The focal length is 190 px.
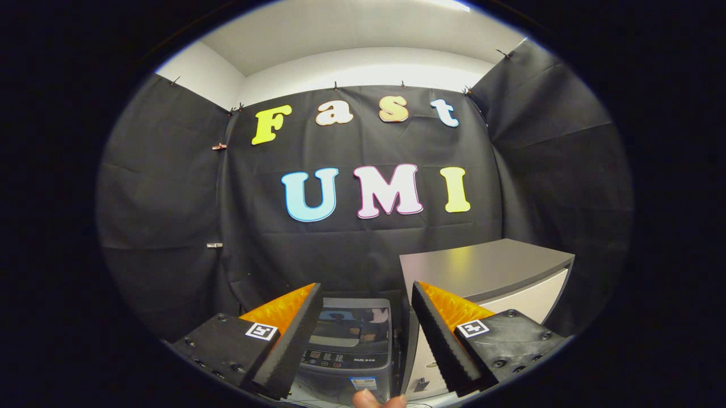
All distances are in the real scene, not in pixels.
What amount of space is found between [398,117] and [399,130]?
0.118m

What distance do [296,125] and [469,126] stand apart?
111.6 cm

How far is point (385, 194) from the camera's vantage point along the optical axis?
3.185 feet

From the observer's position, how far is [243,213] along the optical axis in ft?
3.024

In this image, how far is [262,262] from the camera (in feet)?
3.016

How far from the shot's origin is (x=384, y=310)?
1.716 ft

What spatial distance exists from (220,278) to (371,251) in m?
0.973

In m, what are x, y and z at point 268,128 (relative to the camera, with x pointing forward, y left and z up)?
(0.969, 0.644, 0.624)

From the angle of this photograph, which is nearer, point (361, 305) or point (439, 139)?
point (361, 305)

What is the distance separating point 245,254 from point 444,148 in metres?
1.405

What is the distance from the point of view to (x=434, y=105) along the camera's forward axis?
0.997 meters

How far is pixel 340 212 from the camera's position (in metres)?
0.955

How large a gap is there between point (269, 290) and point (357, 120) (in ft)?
4.241

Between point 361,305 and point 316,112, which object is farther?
point 316,112

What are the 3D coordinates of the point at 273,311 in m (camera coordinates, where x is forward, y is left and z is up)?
(0.089, 0.059, -0.072)

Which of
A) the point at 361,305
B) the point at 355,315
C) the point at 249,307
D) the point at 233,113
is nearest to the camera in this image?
the point at 355,315

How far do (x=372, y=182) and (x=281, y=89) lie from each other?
1.133m

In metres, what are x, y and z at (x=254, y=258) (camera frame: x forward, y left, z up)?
(0.919, 0.662, -0.317)

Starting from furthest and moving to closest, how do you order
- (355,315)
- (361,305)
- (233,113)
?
(233,113), (361,305), (355,315)

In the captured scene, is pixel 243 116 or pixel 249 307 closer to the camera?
pixel 249 307

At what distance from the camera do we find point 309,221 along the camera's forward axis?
0.943m

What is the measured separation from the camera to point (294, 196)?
94.8 centimetres

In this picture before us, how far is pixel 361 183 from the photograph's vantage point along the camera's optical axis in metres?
0.971
